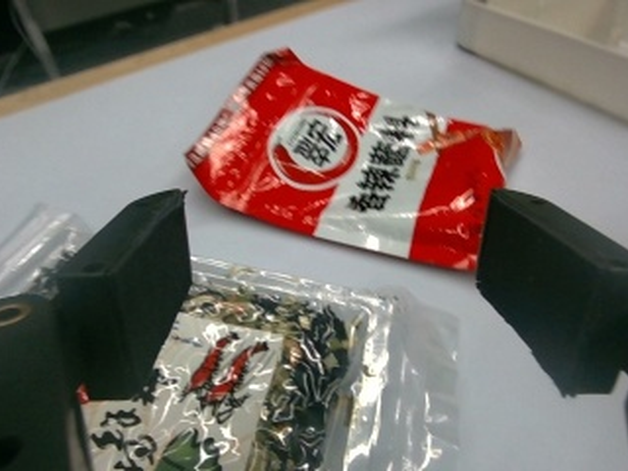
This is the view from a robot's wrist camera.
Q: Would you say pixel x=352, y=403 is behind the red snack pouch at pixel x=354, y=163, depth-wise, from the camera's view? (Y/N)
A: N.
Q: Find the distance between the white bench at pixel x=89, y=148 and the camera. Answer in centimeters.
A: 32.7 cm.
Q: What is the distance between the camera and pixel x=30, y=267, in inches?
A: 9.3 in.
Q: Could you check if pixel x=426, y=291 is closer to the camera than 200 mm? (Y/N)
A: N.
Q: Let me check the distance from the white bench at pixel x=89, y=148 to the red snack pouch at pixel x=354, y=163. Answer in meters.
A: 0.205 m.
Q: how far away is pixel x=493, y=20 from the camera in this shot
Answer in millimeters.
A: 390 mm.
